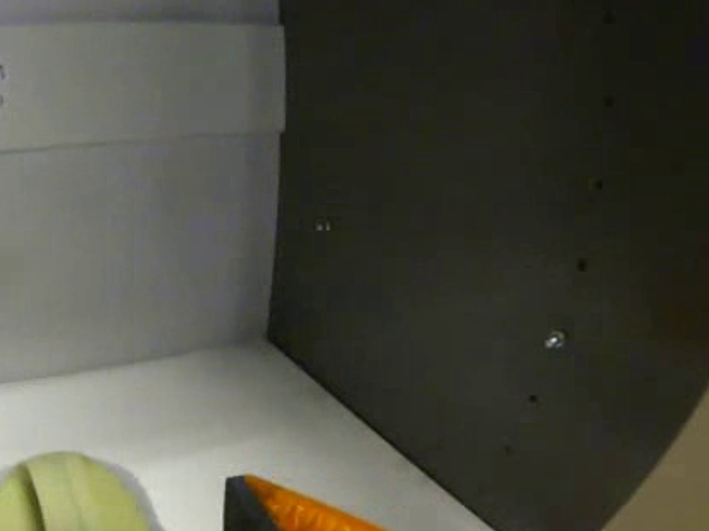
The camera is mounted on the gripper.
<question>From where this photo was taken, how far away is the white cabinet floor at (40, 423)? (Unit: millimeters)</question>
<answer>253 mm</answer>
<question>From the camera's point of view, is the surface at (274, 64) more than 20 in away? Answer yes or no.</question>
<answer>no</answer>
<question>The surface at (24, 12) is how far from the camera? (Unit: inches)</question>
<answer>8.4 in</answer>
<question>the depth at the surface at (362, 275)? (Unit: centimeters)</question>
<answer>30.0 cm</answer>
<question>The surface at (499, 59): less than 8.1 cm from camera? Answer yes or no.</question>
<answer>no</answer>
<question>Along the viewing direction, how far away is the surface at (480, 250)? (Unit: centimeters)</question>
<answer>23.1 cm</answer>
